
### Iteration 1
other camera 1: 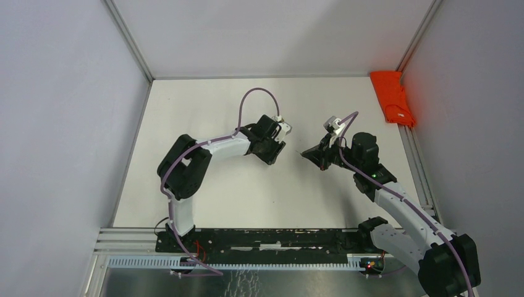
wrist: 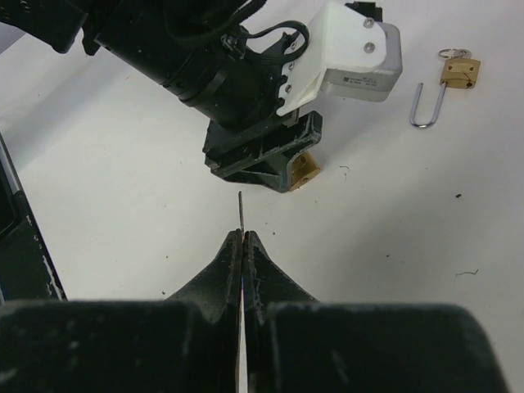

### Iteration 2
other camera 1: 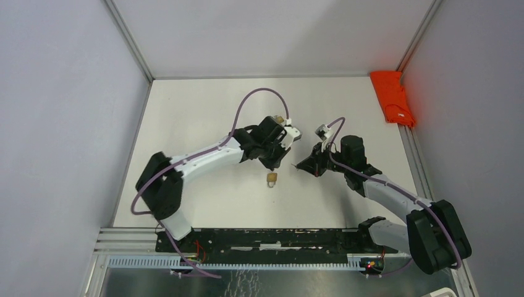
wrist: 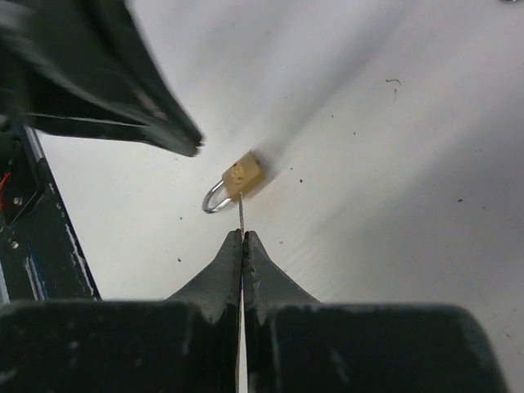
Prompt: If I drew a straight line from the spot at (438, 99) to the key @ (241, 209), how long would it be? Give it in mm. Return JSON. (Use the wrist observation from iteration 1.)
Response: {"result_mm": 219}

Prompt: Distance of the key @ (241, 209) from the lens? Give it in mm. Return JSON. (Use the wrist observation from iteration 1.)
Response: {"result_mm": 356}

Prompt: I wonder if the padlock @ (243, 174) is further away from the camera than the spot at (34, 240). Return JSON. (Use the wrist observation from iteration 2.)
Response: {"result": false}

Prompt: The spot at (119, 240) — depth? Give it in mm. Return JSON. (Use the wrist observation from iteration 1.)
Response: {"result_mm": 381}

